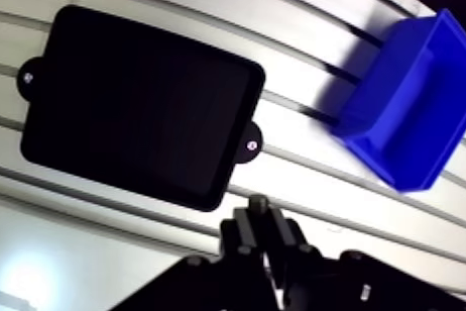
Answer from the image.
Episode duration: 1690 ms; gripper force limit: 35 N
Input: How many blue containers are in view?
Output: One
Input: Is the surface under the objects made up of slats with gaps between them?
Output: Yes
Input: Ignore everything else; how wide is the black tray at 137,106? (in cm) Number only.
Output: 15.0
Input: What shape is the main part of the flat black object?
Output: Rectangle with rounded corners
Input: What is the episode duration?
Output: 1690 ms
